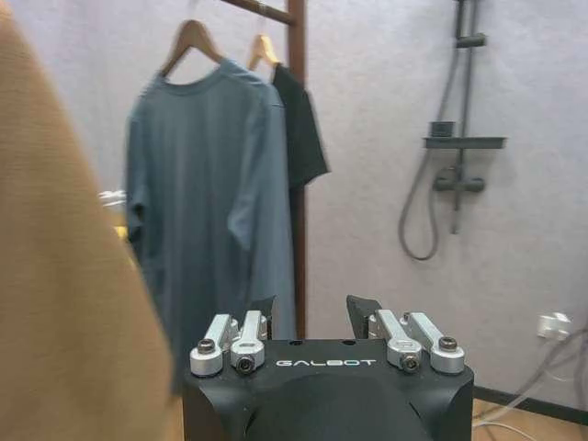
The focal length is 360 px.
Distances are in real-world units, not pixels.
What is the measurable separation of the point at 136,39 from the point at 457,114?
5.588ft

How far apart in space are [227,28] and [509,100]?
4.254 feet

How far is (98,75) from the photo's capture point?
2092 millimetres

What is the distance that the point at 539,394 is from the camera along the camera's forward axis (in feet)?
4.889

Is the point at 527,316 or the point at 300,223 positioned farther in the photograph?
the point at 527,316

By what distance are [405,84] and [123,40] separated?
1.565m

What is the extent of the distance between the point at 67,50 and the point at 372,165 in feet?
5.765

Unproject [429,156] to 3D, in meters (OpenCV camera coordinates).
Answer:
(0.546, -0.285, 1.482)

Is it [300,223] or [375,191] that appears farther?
[375,191]

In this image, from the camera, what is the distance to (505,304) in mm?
1478

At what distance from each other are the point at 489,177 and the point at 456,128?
9.25 inches

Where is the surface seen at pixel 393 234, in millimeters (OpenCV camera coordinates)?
(432, 38, 1608)

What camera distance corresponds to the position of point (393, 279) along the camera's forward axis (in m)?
1.645

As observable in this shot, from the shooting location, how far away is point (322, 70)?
1598 mm

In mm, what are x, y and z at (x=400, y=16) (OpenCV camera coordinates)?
(414, -841, 1435)

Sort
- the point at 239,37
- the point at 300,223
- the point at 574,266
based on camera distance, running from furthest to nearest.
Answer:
the point at 239,37, the point at 574,266, the point at 300,223

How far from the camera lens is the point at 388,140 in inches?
60.70

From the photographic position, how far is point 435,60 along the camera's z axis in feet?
4.643

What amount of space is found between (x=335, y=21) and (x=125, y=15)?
121.7cm

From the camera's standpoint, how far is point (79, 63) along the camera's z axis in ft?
6.580

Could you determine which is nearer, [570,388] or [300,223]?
[300,223]

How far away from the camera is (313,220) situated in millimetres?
1747

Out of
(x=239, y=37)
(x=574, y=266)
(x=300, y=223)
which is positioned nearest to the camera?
(x=300, y=223)
